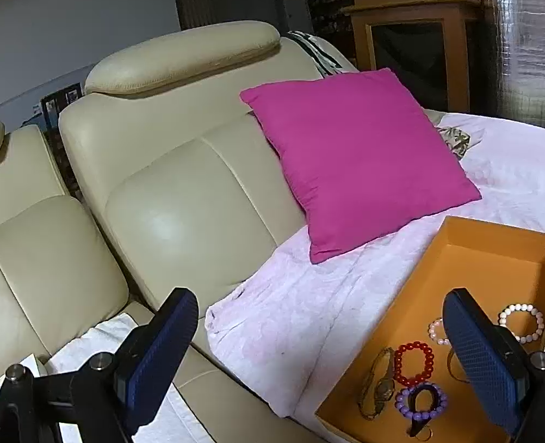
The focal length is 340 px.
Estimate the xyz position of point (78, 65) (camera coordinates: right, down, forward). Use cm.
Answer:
(-229.6, -170.5, 304.9)

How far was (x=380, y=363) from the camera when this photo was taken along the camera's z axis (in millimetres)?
378

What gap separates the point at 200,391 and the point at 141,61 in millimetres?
623

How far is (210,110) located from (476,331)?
71.0 centimetres

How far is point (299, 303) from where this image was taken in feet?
1.701

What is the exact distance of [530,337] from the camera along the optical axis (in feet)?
1.013

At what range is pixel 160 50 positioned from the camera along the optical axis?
63.1 cm

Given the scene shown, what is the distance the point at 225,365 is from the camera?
0.503 m

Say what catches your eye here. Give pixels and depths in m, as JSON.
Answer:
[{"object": "cream leather sofa", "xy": [166, 203], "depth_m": 0.576}, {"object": "watch", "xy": [377, 382], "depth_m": 0.358}, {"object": "orange tray", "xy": [503, 235], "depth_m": 0.418}]

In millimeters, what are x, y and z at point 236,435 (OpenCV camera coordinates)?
(-52, 264, 352)

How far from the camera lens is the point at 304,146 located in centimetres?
59.0

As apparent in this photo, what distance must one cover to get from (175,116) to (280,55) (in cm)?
38.6

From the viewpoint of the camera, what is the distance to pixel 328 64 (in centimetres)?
93.4

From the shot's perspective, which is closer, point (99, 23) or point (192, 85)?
point (192, 85)

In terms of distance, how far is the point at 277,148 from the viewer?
0.617m

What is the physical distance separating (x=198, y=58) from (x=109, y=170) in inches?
12.29

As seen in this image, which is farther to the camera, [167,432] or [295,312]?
[295,312]
